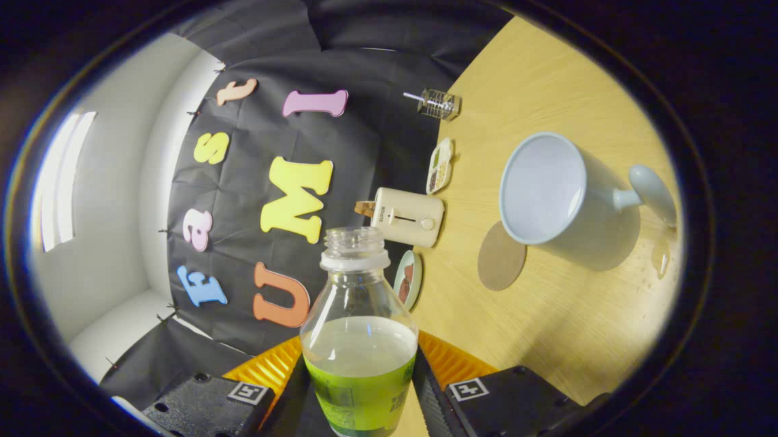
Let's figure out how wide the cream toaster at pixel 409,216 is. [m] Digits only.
0.160
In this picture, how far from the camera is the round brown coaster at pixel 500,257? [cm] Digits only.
25.1
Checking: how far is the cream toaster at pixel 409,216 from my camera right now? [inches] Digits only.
18.4
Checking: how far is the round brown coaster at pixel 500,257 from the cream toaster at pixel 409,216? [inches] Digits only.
9.8
